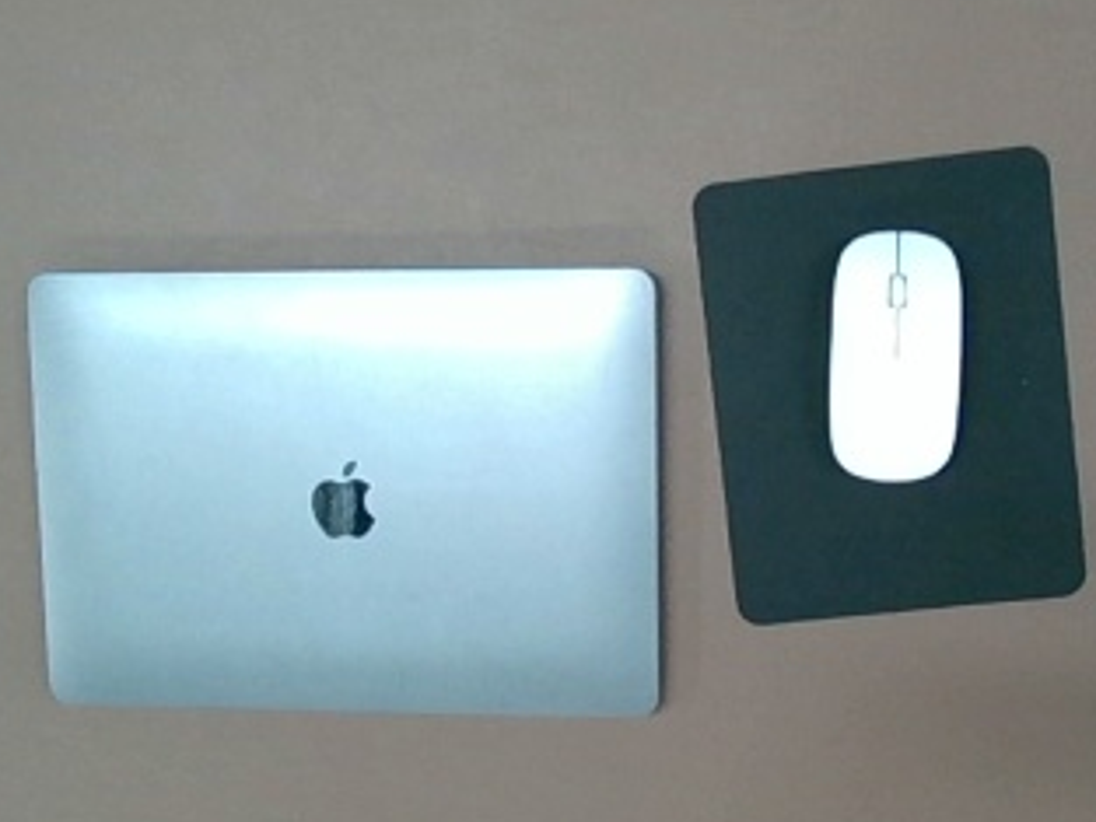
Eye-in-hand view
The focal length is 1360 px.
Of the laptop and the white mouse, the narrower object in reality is the white mouse.
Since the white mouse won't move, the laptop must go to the right in the image to meet it.
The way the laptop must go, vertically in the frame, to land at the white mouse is up.
